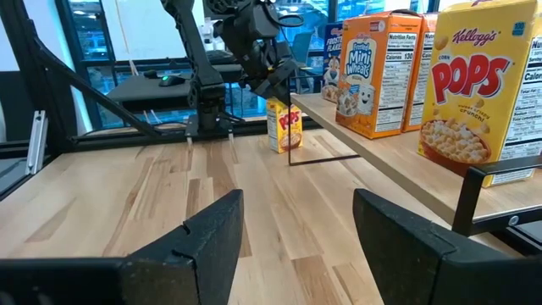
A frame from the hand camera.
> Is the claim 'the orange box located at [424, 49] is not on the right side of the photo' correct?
no
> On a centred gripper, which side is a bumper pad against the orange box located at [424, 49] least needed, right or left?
left
